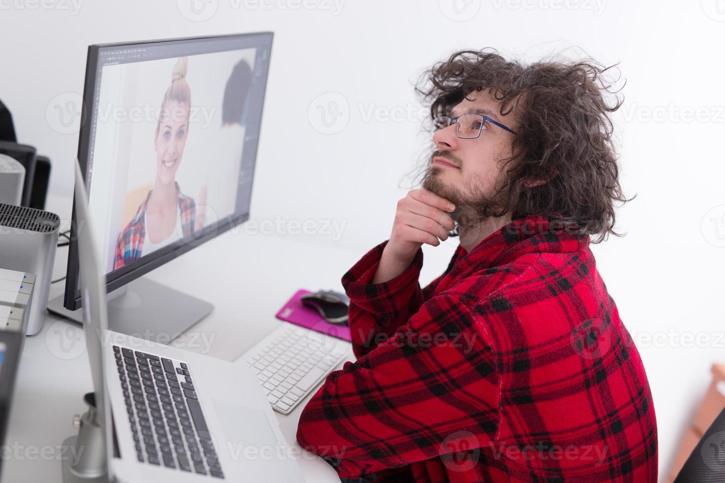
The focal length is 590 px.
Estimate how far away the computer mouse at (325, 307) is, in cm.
132.5
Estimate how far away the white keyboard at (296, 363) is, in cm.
110.7
